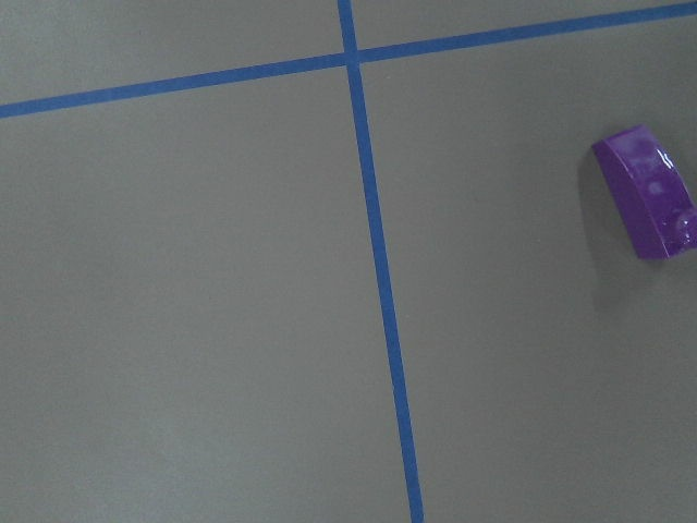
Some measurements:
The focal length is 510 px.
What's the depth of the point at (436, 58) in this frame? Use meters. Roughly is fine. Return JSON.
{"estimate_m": 0.38}
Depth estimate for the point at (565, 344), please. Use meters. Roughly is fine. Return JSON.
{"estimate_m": 0.39}
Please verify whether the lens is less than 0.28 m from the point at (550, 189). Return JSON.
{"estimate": false}
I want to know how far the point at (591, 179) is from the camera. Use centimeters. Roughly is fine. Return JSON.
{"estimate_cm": 38}
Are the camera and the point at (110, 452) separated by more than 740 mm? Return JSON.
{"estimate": false}
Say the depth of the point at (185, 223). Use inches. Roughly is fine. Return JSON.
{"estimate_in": 15}
